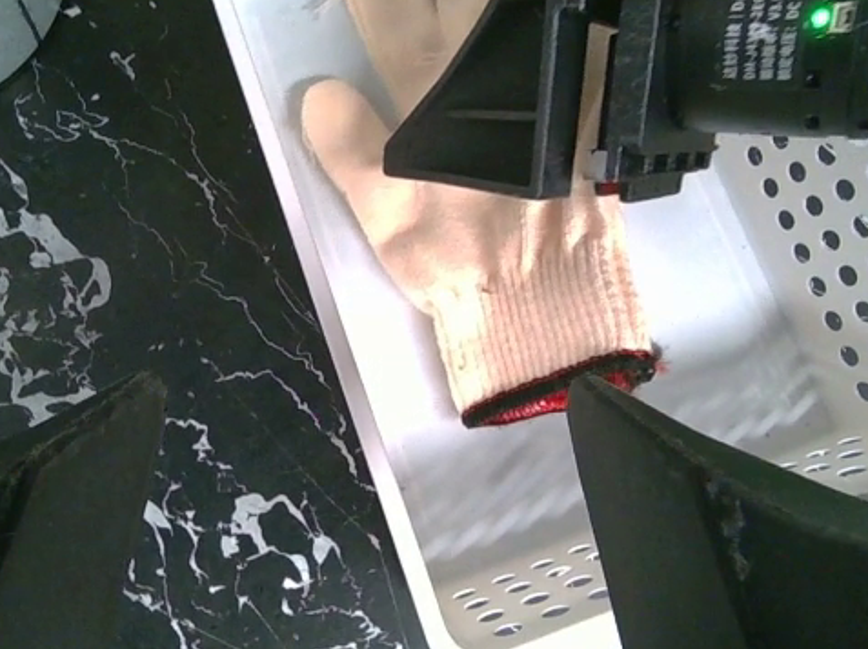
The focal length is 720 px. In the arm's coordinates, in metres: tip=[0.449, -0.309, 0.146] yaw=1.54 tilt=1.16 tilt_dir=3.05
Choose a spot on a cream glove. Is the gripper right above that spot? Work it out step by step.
Cream glove: pixel (521, 282)
Spot straight below the gripper: (344, 419)
Gap right in the picture ≈ 0.068 m
Gap up in the picture ≈ 0.057 m
Picture right, in the arm's axes = (cos(yaw), sin(yaw)) = (cos(1.54), sin(1.54)) = (0.031, 1.000)
Picture up, in the arm's axes = (-sin(yaw), cos(yaw)) = (-1.000, 0.031)
Move = gap right · picture right + gap up · picture up = 0.068 · (0.031, 1.000) + 0.057 · (-1.000, 0.031) = (-0.055, 0.070) m
Target = tip + move = (0.449, -0.309) + (-0.055, 0.070) = (0.394, -0.239) m
Distance to move = √((-0.055)² + 0.070²) = 0.089 m
Lined up (within 0.02 m)? 0.089 ≥ 0.02, so no
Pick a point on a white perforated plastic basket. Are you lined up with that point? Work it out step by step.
White perforated plastic basket: pixel (801, 269)
Spot straight below the gripper: (344, 419)
Gap right in the picture ≈ 0.191 m
Gap up in the picture ≈ 0.071 m
Picture right, in the arm's axes = (cos(yaw), sin(yaw)) = (cos(1.54), sin(1.54)) = (0.031, 1.000)
Picture up, in the arm's axes = (-sin(yaw), cos(yaw)) = (-1.000, 0.031)
Move = gap right · picture right + gap up · picture up = 0.191 · (0.031, 1.000) + 0.071 · (-1.000, 0.031) = (-0.065, 0.193) m
Target = tip + move = (0.449, -0.309) + (-0.065, 0.193) = (0.384, -0.116) m
Distance to move = √((-0.065)² + 0.193²) = 0.204 m
Lined up (within 0.02 m)? 0.204 ≥ 0.02, so no
